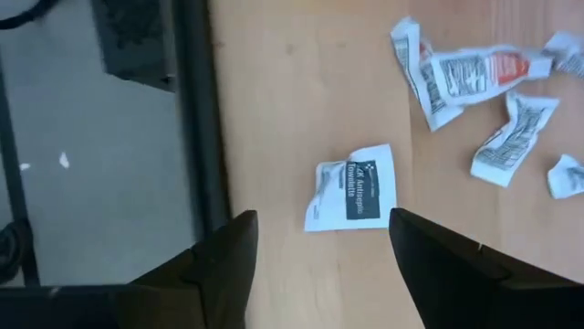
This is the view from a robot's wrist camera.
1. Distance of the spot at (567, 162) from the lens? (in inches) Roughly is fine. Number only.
6
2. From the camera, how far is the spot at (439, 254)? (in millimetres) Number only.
75
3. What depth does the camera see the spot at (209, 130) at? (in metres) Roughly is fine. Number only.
0.17
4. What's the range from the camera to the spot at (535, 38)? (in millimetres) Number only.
155
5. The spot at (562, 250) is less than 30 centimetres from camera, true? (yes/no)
yes
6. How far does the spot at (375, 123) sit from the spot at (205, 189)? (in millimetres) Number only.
106
